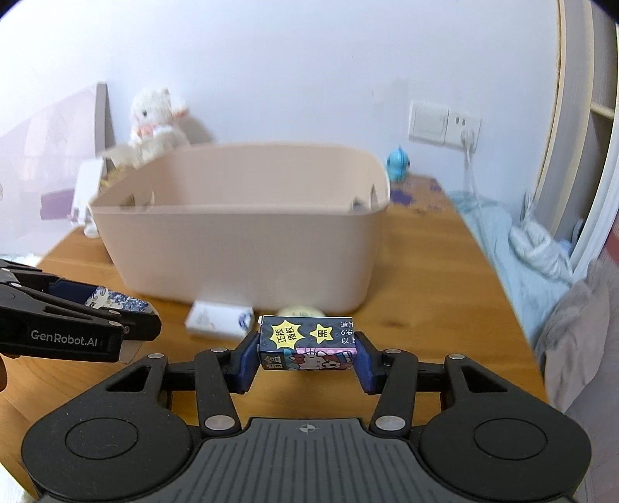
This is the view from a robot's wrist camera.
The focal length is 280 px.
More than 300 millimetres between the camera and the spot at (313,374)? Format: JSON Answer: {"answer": false}
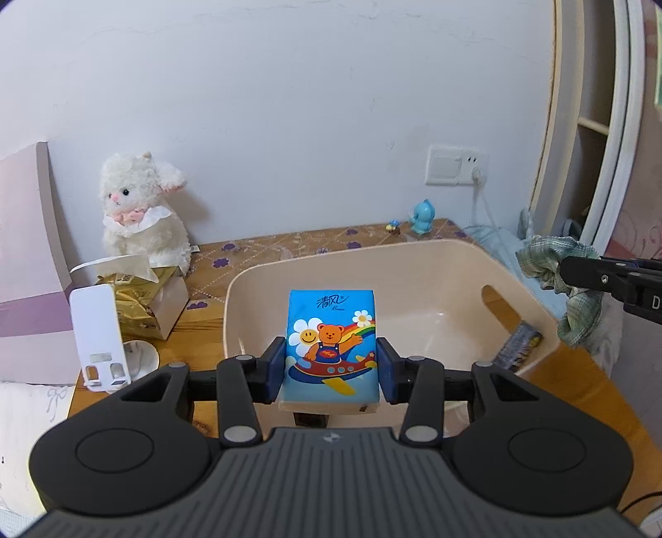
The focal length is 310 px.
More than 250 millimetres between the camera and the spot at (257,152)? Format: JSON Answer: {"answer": true}
